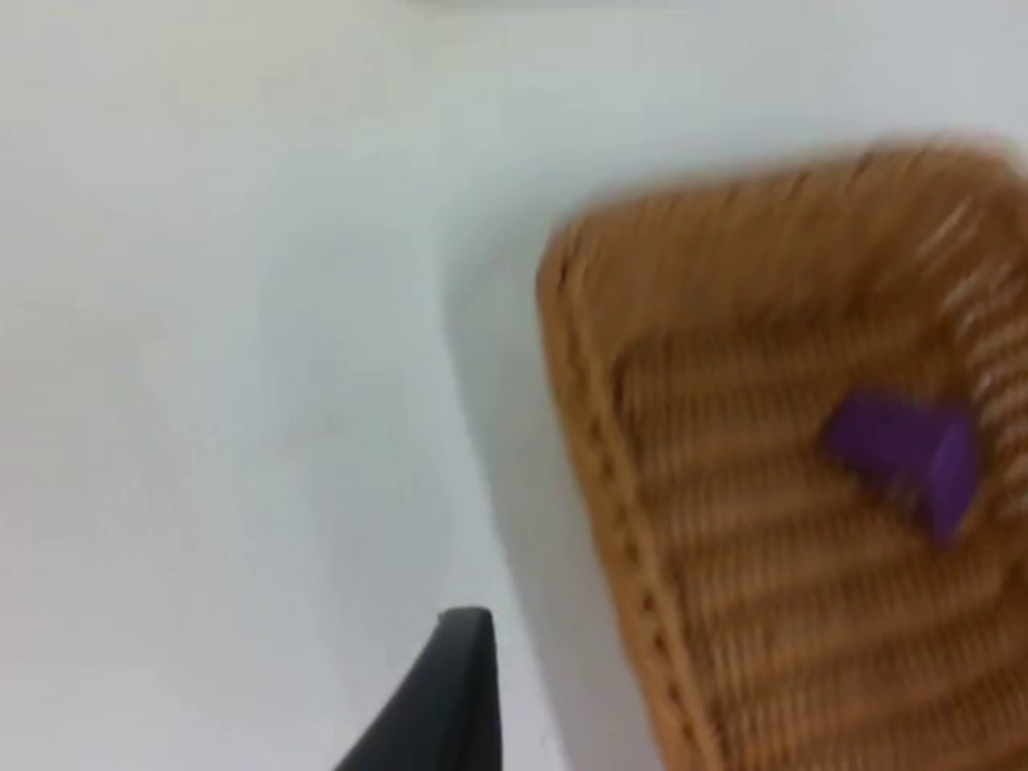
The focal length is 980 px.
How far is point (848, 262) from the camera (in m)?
0.397
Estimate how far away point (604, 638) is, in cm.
34.2
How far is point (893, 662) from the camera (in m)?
0.357
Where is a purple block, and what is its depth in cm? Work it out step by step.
Pixel: (897, 440)
Edges: (850, 395), (974, 493)
Size in pixels = sqrt((974 - 850)^2 + (493 - 395)^2) = 158 px
Real size: about 5.7 cm
Depth = focal length * real size / size in pixels = 980 * 5.7 / 158 = 35.4 cm
